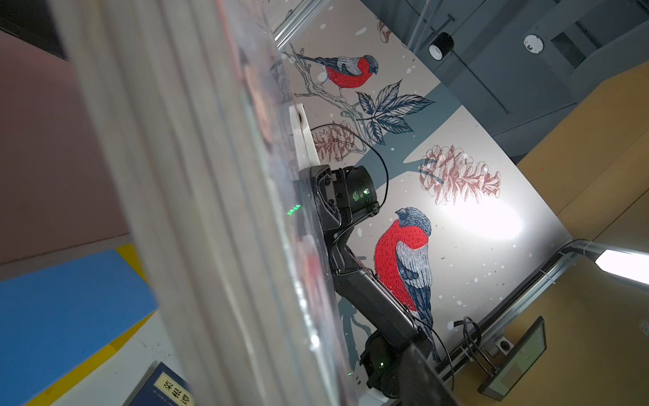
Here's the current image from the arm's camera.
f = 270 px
Q: Find the depth of the surface at <502, 206>.
A: It's 78.7 centimetres away.
Q: Find the depth of the surface at <558, 391>.
A: It's 87.8 centimetres away.
Q: Find the depth of the surface at <393, 134>.
A: It's 79.1 centimetres away.
Q: Find the depth of the surface at <554, 249>.
A: It's 80.1 centimetres away.
Q: Find the depth of the surface at <406, 286>.
A: It's 82.2 centimetres away.
Q: Find the depth of the surface at <371, 45>.
A: It's 79.3 centimetres away.
